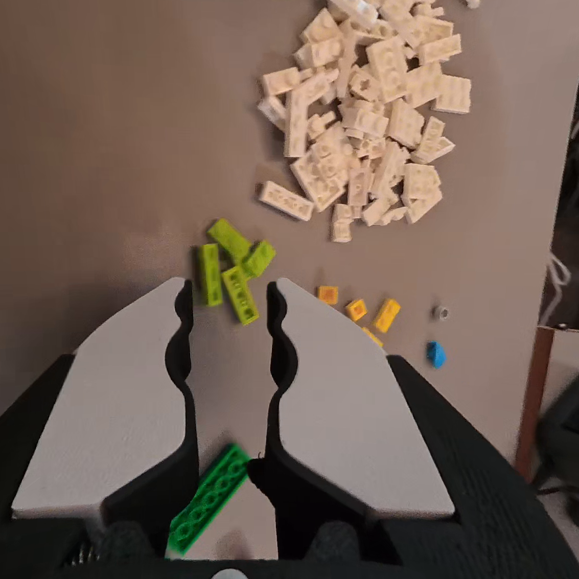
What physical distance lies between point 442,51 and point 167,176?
5.83 inches

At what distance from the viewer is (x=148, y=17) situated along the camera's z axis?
0.144 m

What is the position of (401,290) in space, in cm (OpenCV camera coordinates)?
(5.5, 0.2, 22.4)

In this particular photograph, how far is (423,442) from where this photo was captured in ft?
0.251

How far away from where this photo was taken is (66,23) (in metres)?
0.130

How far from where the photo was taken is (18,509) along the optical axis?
56 millimetres

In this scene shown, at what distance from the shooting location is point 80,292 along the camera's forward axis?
0.451ft

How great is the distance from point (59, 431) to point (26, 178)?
3.77 inches

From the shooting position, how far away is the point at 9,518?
5.5cm

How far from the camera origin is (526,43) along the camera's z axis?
259mm

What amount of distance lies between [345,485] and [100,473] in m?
0.040

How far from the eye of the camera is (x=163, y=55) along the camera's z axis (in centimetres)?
14.8

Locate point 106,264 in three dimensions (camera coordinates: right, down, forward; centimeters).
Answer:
(-6.8, -0.8, 14.2)

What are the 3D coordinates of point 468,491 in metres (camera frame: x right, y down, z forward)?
(0.027, 0.033, 0.069)

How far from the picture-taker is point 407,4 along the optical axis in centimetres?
20.4
